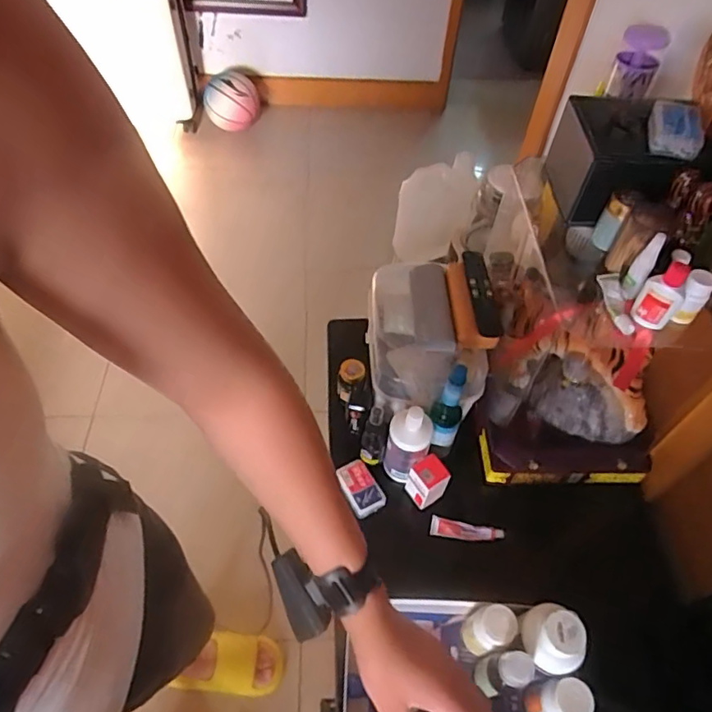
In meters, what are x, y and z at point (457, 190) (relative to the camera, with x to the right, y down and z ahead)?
(0.196, -0.320, 1.044)

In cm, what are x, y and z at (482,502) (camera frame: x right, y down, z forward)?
(24.6, 28.5, 105.7)

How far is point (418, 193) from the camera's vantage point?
1.083 m

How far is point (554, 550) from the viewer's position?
98.9cm

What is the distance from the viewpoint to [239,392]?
1.187 feet

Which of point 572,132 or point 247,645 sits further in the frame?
point 247,645

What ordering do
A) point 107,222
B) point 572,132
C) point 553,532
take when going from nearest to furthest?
1. point 107,222
2. point 572,132
3. point 553,532

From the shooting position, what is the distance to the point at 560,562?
972 millimetres

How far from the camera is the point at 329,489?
0.407 m

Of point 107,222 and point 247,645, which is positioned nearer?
point 107,222

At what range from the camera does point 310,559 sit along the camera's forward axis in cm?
42.4

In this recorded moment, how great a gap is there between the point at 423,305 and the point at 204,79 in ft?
5.437

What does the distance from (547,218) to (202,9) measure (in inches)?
65.04

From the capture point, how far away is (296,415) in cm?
38.2

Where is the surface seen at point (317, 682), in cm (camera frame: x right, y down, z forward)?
(-7.8, 66.5, 111.4)

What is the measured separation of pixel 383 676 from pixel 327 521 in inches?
5.17

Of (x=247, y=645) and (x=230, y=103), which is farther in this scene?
(x=230, y=103)

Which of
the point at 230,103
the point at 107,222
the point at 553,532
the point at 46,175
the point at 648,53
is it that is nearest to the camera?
the point at 46,175

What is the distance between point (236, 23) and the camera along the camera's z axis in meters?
2.004

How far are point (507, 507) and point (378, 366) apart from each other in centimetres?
43.0

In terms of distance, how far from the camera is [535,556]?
1.008 m

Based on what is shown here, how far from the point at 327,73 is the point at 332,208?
565mm

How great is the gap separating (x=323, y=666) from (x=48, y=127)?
1182 millimetres
